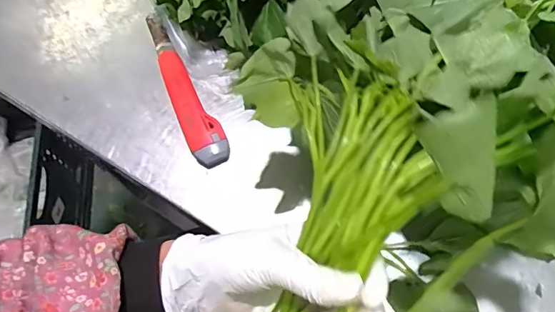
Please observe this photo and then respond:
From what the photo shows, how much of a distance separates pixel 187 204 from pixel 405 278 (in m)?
0.221

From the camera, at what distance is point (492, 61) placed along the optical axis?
1.006ft

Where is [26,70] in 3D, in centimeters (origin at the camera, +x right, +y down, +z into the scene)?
(-27.6, -9.4, 51.6)

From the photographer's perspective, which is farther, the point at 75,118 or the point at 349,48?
the point at 75,118

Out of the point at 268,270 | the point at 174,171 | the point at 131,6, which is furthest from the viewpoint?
the point at 131,6

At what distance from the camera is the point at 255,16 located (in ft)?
1.434

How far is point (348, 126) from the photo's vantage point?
0.284 meters

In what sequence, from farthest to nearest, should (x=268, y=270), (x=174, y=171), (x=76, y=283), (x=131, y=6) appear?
(x=131, y=6) > (x=174, y=171) > (x=76, y=283) > (x=268, y=270)

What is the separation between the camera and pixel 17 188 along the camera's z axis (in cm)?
105.4

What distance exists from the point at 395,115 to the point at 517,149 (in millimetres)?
71

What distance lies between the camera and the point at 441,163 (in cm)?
23.1

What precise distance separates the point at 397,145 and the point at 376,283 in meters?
0.087

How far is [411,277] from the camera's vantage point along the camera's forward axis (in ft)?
1.391

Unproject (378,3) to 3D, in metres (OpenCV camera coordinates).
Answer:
(0.081, -0.121, 0.372)

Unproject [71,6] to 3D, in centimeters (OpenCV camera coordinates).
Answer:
(-24.0, -17.4, 54.5)

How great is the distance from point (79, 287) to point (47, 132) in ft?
2.828

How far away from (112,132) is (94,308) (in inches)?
9.39

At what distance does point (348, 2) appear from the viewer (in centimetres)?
36.3

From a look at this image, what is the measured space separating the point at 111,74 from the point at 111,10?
8.7 centimetres

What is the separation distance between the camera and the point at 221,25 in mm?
521

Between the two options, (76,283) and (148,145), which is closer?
(76,283)

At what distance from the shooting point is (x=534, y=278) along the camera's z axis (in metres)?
0.421

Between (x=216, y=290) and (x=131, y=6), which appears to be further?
(x=131, y=6)
